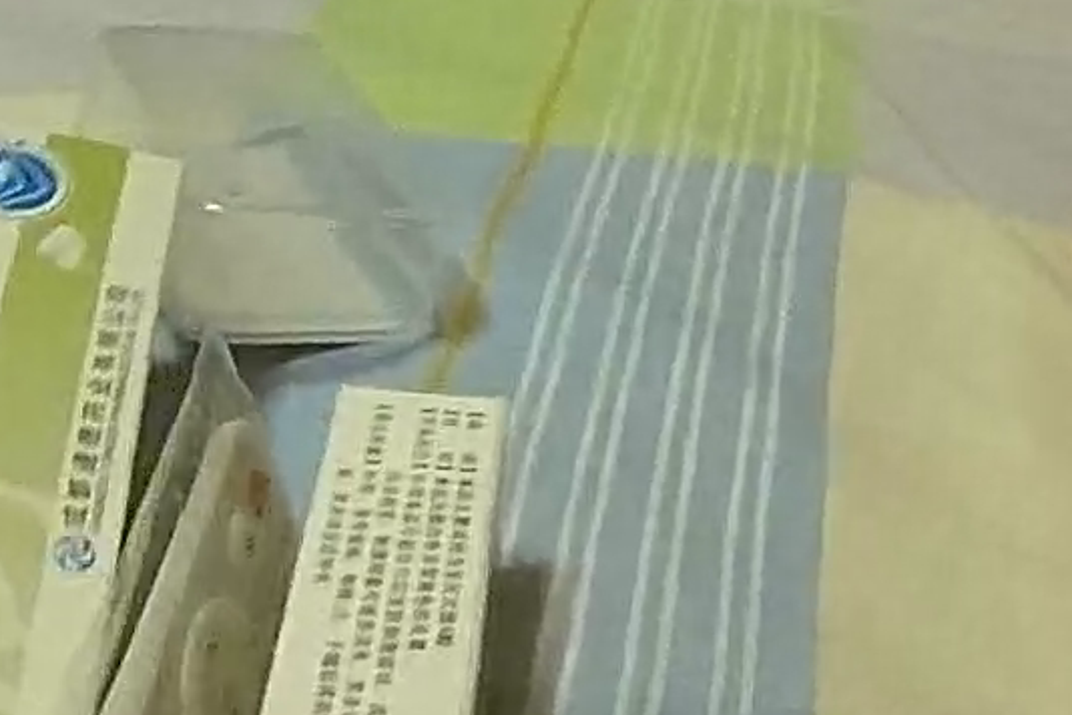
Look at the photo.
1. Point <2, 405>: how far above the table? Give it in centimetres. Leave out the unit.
5
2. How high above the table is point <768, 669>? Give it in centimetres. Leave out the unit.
0
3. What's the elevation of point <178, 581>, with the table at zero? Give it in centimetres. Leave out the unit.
3
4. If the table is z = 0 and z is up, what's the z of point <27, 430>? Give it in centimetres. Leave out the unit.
4
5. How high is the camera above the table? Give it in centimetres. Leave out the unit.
19
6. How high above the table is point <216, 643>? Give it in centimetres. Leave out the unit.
3
